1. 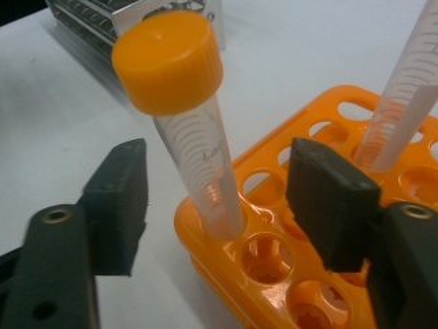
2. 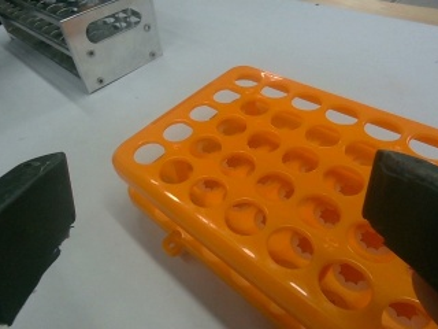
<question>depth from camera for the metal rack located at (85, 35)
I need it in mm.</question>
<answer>268</answer>
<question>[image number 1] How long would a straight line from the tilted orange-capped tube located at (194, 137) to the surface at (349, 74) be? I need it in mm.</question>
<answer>223</answer>
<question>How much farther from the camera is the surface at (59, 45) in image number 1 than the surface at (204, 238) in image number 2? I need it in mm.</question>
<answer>220</answer>
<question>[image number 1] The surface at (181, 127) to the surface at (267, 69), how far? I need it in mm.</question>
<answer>224</answer>
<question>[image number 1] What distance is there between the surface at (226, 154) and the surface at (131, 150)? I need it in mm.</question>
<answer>29</answer>
